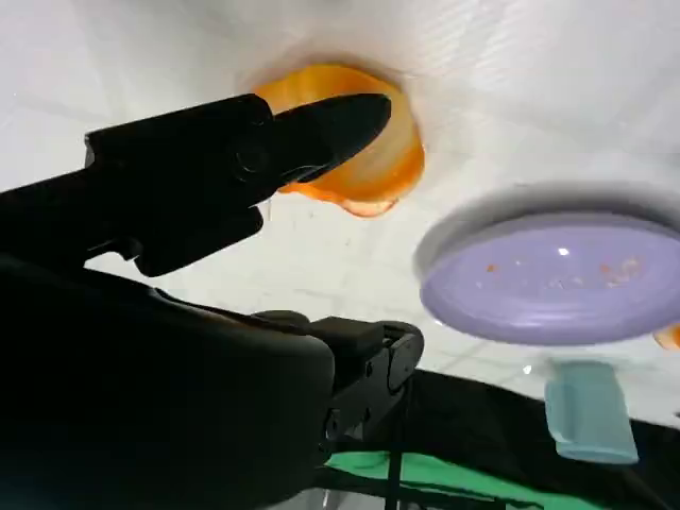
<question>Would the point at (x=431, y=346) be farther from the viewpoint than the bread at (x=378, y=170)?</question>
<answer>yes</answer>
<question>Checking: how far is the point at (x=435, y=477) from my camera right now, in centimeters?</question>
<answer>82.0</answer>
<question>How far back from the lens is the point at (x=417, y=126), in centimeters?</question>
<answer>22.1</answer>
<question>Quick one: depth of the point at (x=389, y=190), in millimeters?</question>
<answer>210</answer>
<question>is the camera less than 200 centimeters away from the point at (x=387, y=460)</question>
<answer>yes</answer>
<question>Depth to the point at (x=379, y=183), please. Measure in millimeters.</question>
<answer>209</answer>
